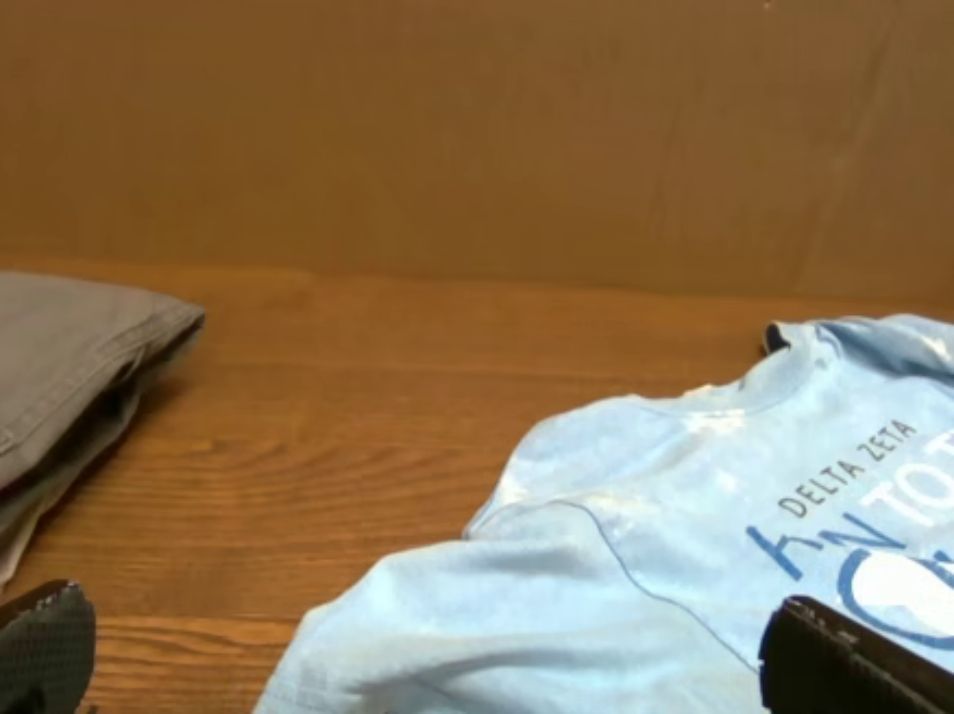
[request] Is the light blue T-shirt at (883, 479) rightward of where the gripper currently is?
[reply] Yep
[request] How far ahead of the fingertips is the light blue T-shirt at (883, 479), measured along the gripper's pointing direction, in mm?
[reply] 251 millimetres.
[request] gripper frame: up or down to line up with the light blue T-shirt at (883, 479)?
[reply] Down.
